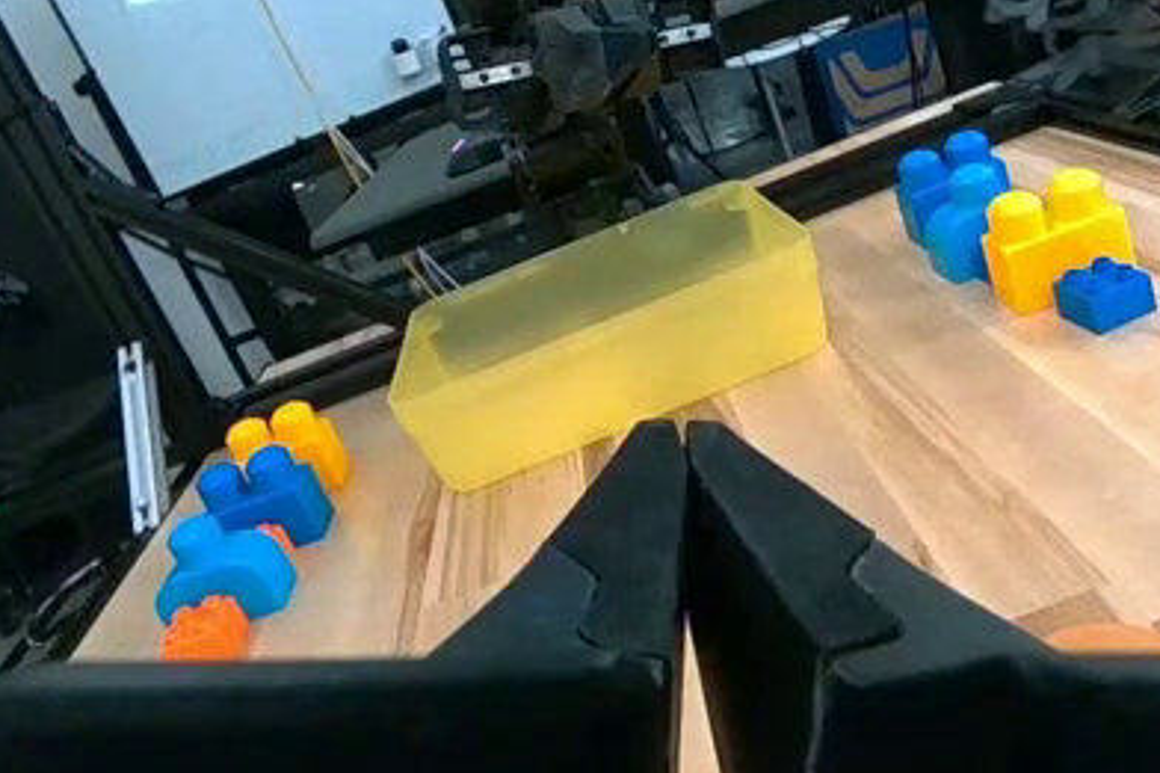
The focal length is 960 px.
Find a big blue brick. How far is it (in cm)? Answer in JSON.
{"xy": [957, 223], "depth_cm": 54.5}
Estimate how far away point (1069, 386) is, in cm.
42.7
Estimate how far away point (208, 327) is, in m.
3.397
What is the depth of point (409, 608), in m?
0.465
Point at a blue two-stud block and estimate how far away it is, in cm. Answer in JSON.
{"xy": [924, 170], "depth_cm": 59.2}
